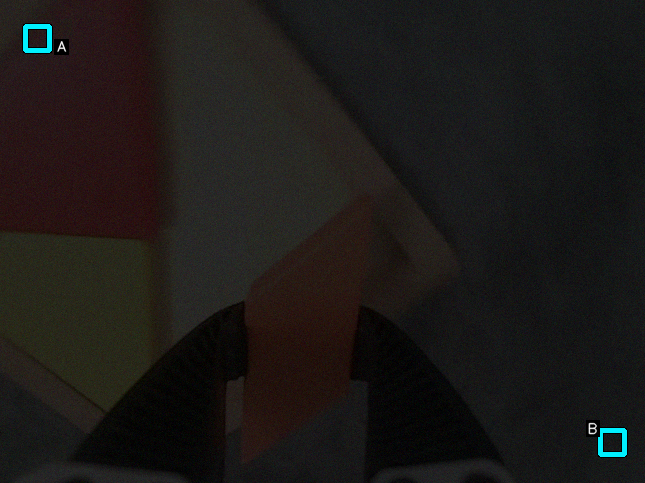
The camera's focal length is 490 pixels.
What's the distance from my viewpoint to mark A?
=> Looks like 12 cm.
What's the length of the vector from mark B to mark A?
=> About 25 cm.
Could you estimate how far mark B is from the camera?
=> 21 cm from the camera.
